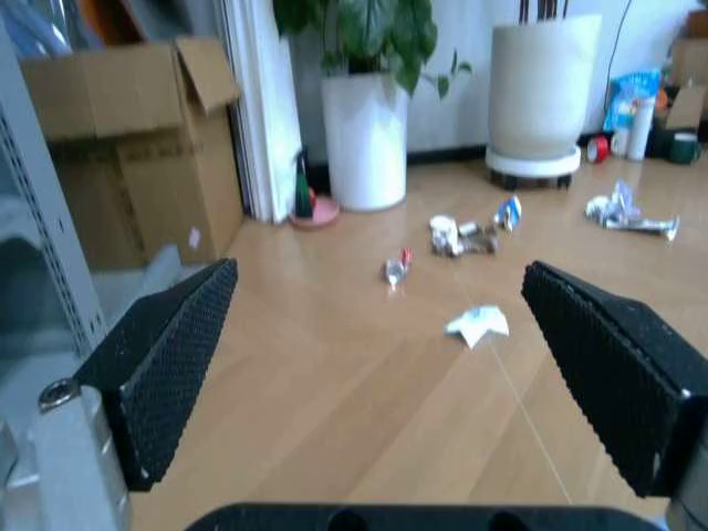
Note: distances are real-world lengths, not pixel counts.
How long would a straight line from point (383,115) to point (309,243) be? Answer: 0.5 m
Give me the depth of point (309,243). Answer: 1.3 m
What's the z-distance of point (66,186) from the camera? Answer: 1.2 m
Depth of point (308,313) from the viewer? Answer: 1.0 m
Which is more close to camera, point (513,321) or point (239,60)? Answer: Point (513,321)
Based on this photo, what's the distance between point (308,313) and point (66,186)? Answer: 0.9 m
How far would I have to move to get from point (513,321) to point (239,60) in a straight line? Answer: 1.2 m
I'd like the distance from the camera to point (383,115). Answer: 1.4 m
